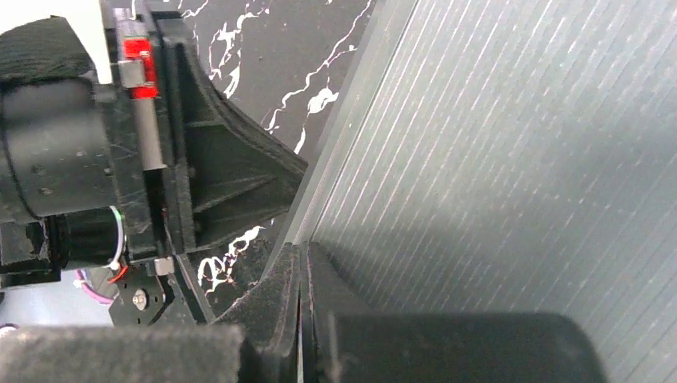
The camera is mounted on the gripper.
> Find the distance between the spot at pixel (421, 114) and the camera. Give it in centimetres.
12.9
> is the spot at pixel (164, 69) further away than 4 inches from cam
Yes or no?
Yes.
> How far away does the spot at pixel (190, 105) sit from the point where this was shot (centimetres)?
16.2
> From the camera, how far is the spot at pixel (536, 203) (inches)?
4.4
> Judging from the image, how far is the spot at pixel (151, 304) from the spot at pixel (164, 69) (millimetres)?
313
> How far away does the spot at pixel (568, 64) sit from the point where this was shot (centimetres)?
10.8
